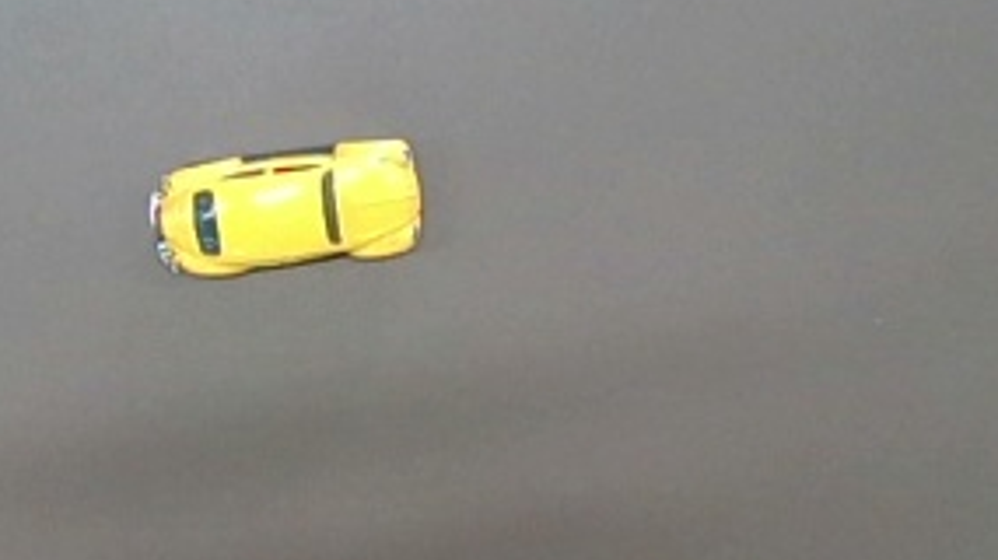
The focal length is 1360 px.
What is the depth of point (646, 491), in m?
0.60
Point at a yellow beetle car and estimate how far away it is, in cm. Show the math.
Location: (229, 215)
Endpoints: (151, 224), (419, 193)
Apparent span = √((419 - 151)² + (224 - 193)²) = 270 px
Real span ≈ 10.9 cm
Depth = focal length · real span / apparent span = 1360 · 10.9 / 270 = 54.9 cm
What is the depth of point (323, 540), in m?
0.60
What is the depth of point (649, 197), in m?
0.57
